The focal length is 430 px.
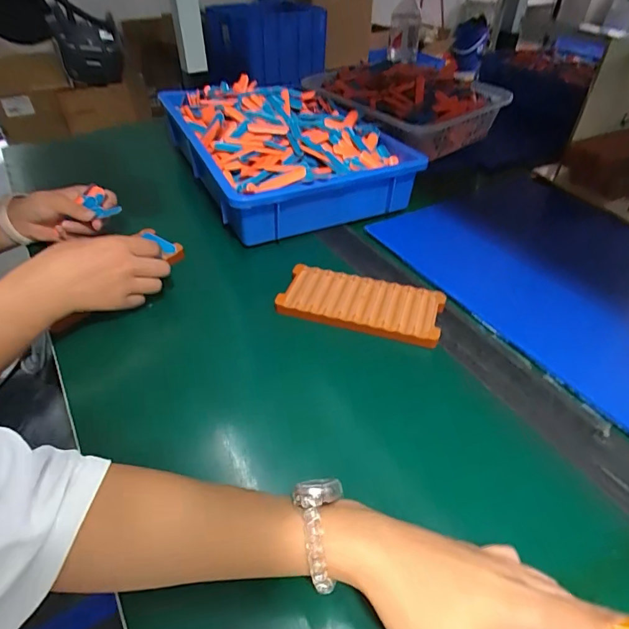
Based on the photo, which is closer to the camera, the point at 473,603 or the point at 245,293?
the point at 473,603

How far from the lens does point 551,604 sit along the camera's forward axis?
211mm

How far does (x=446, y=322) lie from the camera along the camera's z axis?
457mm

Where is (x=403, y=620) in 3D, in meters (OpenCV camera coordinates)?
(0.046, 0.157, 0.220)

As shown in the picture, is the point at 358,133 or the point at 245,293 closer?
the point at 245,293

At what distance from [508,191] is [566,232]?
12.7 centimetres

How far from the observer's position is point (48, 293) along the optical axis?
1.346 ft

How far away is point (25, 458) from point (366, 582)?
0.209 meters

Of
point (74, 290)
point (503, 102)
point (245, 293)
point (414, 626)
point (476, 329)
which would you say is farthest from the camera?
point (503, 102)

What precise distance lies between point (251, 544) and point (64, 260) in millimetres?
318

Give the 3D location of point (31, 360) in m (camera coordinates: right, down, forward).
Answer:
(-0.393, 0.064, 0.596)

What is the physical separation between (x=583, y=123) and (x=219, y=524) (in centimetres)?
79.1

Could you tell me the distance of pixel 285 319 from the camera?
1.794ft

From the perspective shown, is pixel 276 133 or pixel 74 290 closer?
pixel 74 290

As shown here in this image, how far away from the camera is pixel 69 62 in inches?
15.08

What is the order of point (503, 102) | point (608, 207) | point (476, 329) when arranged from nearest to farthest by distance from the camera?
point (476, 329), point (608, 207), point (503, 102)

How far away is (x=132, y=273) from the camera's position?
17.34 inches

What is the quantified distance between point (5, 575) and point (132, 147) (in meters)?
0.950

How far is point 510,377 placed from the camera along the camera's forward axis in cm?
41.2

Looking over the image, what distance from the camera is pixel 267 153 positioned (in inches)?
25.24

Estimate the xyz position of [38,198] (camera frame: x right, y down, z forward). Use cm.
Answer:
(-34.0, -14.3, 53.0)

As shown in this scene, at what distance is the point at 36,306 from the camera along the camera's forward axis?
41.0cm

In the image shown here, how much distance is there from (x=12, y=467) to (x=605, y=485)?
416 millimetres
